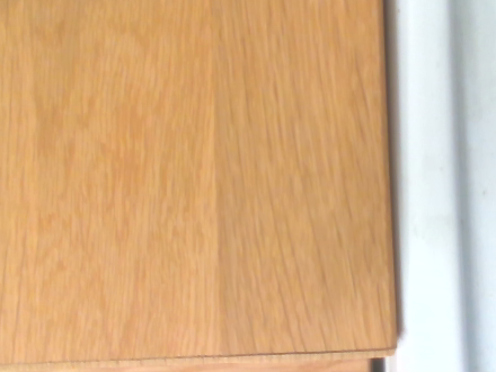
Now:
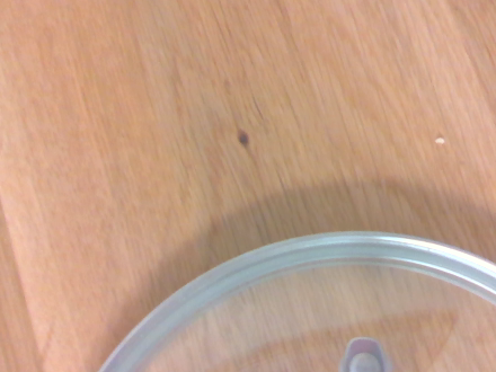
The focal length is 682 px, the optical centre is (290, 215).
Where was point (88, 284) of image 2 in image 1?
out of view
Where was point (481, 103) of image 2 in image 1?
out of view
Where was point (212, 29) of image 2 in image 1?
out of view
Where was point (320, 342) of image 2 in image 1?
out of view
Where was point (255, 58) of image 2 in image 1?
out of view
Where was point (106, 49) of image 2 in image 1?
out of view
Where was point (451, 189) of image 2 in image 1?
out of view
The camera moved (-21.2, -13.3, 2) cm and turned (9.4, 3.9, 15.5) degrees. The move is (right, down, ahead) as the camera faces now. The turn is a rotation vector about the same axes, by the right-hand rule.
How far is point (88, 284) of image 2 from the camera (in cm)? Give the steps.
Match in image 1: out of view, so can't triangulate
Depth by eye: about 20.1 cm
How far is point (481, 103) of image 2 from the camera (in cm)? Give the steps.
Match in image 1: out of view, so can't triangulate
Depth by eye: about 21.6 cm
